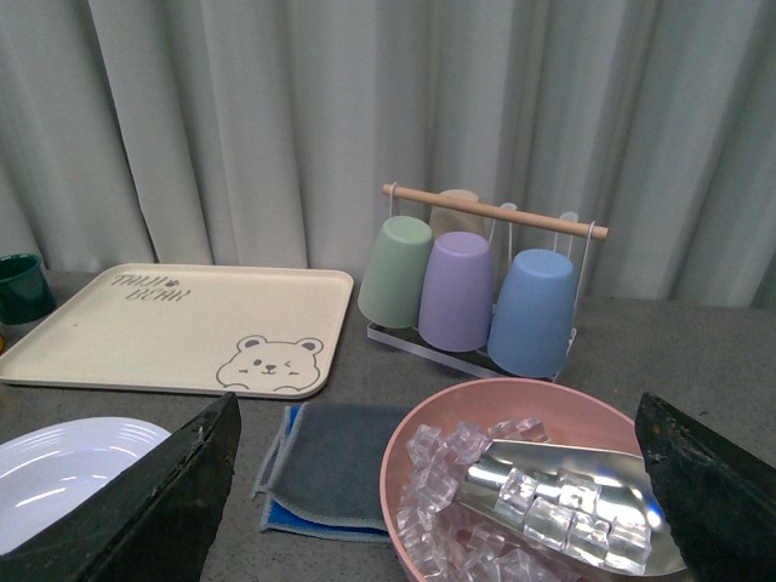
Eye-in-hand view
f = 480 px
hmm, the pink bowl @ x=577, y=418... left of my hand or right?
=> right
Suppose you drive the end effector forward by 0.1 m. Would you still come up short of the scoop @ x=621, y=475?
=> yep
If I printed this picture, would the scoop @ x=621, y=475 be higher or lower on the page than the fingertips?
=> lower
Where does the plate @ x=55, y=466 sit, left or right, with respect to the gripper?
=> left
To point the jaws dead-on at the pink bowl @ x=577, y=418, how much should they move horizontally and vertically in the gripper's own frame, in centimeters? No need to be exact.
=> right 14 cm; down 20 cm
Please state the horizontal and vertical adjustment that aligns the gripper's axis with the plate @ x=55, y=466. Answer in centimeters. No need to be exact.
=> left 30 cm; down 26 cm
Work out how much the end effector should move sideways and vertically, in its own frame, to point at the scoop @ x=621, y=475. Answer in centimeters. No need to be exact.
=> right 14 cm; down 18 cm
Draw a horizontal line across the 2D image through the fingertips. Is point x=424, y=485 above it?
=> nope
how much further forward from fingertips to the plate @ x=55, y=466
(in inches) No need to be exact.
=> 8 in
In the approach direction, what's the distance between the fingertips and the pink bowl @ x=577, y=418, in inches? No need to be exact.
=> 8 in
